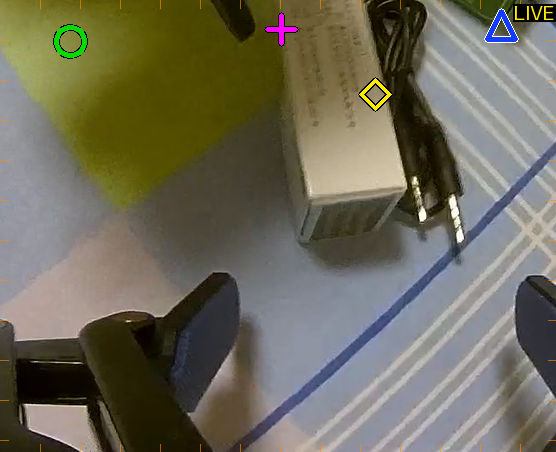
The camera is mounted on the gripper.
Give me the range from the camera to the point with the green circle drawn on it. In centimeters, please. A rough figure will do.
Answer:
Around 21 centimetres.
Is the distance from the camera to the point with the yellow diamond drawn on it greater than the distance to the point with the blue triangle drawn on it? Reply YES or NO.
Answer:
NO.
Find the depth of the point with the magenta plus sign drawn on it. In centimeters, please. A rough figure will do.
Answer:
Around 18 centimetres.
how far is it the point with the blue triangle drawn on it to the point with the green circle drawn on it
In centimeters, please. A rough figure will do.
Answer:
Around 16 centimetres.
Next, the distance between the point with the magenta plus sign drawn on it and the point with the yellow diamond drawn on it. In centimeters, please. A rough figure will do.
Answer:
Around 3 centimetres.
